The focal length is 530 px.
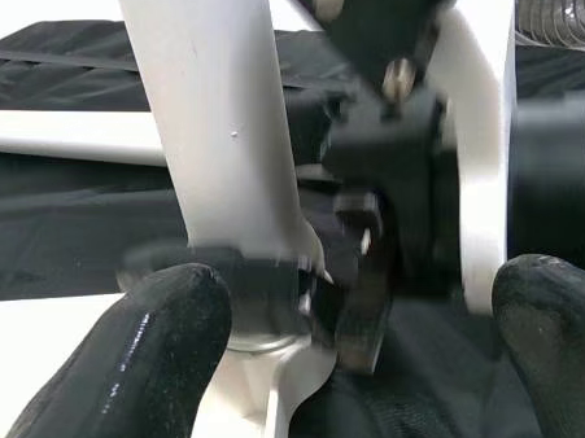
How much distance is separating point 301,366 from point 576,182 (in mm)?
112

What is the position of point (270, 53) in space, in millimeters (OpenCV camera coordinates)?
(-6, -42, 139)

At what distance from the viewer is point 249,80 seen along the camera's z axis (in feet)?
0.450

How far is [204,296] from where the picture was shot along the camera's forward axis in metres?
0.089

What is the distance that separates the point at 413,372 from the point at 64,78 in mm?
490

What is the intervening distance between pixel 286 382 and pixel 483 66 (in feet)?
0.418

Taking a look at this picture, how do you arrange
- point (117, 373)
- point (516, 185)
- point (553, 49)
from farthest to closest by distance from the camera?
point (553, 49)
point (516, 185)
point (117, 373)

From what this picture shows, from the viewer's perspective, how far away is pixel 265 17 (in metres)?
0.132

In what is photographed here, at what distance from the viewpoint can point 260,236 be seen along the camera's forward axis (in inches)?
6.13

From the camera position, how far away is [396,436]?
19.9 centimetres

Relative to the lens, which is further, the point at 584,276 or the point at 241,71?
the point at 241,71

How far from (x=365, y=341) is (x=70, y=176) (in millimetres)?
286

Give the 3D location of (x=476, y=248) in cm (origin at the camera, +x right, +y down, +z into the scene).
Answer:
(4.1, 0.7, 11.7)

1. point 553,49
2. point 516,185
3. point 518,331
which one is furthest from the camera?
point 553,49

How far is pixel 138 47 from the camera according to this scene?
0.137 m

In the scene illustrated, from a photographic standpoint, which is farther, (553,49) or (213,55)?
(553,49)

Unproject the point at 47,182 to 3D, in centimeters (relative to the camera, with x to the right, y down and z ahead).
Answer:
(-16.8, -2.5, 37.2)

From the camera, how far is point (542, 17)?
47.0cm

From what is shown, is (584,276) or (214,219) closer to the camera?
(584,276)

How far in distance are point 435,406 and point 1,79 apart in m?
0.551

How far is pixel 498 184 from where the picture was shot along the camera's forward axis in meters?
0.113

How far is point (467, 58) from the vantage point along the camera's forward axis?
103 millimetres

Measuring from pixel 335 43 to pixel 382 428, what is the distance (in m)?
0.149
